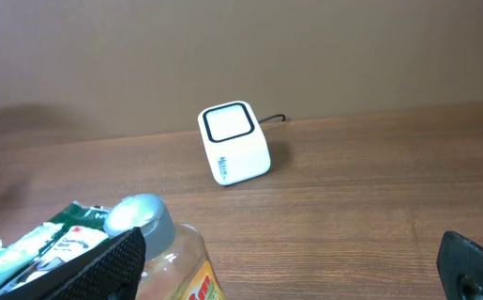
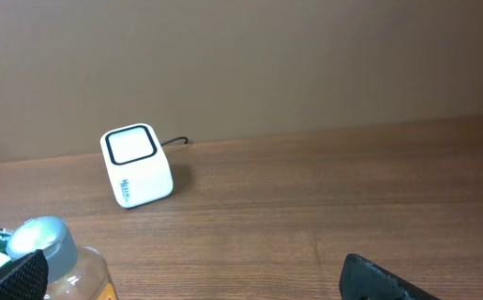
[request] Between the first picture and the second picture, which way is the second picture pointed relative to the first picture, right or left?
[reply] right
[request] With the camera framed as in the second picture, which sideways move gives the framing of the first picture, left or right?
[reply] left
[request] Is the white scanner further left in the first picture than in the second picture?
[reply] no
